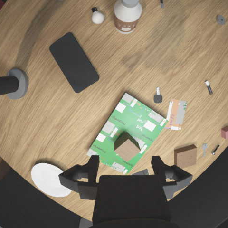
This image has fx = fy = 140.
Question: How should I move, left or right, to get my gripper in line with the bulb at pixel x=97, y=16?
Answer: left

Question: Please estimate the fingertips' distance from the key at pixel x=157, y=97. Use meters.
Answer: 0.234

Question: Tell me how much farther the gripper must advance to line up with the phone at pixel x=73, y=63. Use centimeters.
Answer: 20.2

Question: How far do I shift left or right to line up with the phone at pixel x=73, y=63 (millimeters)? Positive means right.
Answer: -122

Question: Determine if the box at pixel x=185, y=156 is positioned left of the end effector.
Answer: no

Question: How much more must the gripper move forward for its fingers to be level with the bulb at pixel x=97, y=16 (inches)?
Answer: 7.3

